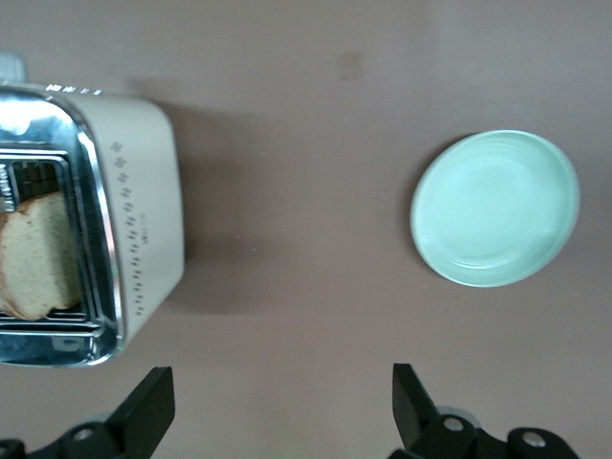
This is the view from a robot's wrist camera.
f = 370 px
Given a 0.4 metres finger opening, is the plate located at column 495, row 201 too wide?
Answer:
No.
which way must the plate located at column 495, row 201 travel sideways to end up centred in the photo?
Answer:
left
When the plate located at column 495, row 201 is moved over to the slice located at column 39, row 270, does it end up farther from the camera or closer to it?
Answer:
closer
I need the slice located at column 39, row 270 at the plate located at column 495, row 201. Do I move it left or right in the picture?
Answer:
right
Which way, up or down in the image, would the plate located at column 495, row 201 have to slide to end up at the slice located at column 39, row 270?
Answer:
down
